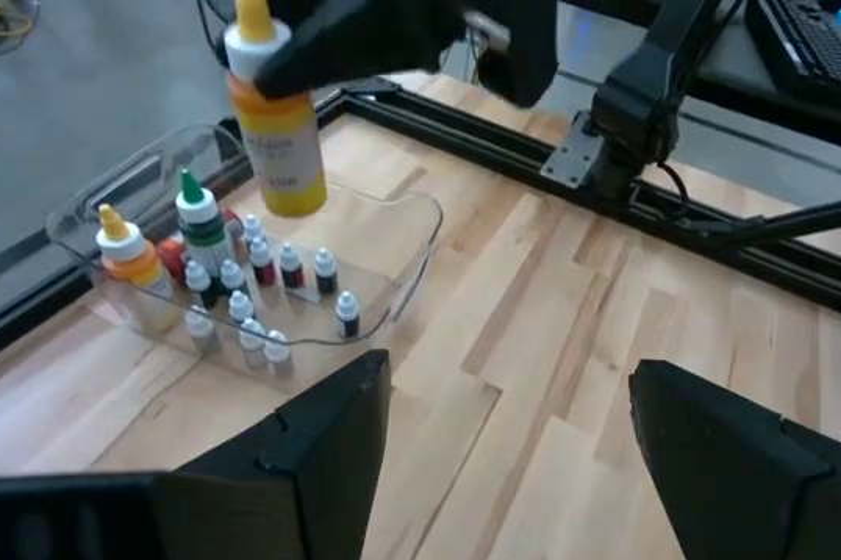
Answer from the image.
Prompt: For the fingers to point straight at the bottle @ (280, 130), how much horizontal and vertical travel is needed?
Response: Left 0.099 metres and up 0.043 metres.

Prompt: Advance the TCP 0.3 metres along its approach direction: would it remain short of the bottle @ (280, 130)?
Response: No.

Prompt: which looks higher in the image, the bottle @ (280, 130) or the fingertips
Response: The bottle @ (280, 130).

